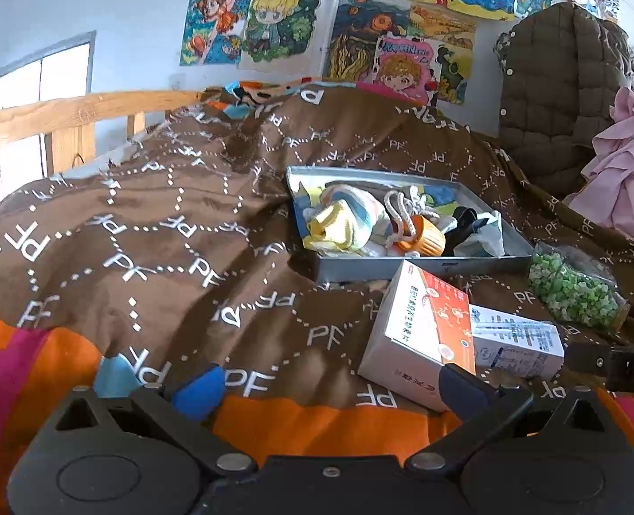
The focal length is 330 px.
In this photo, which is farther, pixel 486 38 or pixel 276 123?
pixel 486 38

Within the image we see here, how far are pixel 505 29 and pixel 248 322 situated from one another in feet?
4.589

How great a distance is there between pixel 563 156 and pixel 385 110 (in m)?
0.483

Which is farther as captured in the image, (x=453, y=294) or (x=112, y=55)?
(x=112, y=55)

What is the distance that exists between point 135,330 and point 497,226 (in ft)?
1.396

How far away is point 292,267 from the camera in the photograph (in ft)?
1.176

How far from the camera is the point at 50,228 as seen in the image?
0.200 metres

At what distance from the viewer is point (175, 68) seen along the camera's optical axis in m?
1.074

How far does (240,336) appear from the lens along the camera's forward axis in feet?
0.743

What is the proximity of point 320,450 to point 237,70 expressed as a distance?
1257 millimetres

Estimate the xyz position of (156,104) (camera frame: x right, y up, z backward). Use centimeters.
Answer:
(-39.6, 38.4, -68.7)

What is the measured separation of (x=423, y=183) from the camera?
615mm

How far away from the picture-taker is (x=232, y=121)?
809 mm

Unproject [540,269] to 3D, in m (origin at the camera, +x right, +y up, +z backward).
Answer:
(0.310, -0.011, -0.386)

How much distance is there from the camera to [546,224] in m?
0.557

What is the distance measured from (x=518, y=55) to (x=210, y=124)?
2.980ft

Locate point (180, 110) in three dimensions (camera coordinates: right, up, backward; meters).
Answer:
(-0.359, 0.393, -0.760)

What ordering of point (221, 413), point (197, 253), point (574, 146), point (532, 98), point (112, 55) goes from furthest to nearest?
point (112, 55), point (532, 98), point (574, 146), point (197, 253), point (221, 413)

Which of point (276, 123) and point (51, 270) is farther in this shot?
point (276, 123)

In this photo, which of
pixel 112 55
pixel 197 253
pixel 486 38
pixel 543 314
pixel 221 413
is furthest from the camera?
pixel 112 55

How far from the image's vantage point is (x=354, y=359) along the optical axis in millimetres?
240

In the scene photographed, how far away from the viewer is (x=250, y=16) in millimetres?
982

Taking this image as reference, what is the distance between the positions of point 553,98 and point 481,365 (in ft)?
2.764
